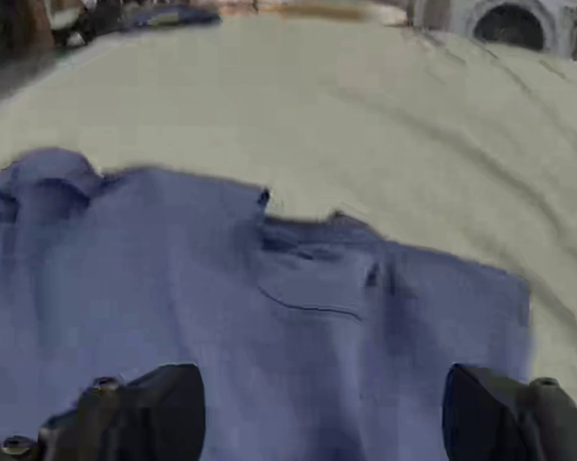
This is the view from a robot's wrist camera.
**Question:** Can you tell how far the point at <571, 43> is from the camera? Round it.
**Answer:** I'd say 114 centimeters.

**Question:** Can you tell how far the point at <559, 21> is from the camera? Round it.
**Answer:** I'd say 107 centimeters.

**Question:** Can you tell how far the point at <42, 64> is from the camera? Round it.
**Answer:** I'd say 258 centimeters.

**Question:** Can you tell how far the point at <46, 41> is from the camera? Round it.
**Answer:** I'd say 325 centimeters.

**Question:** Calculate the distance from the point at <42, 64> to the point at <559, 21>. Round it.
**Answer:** Around 382 centimeters.

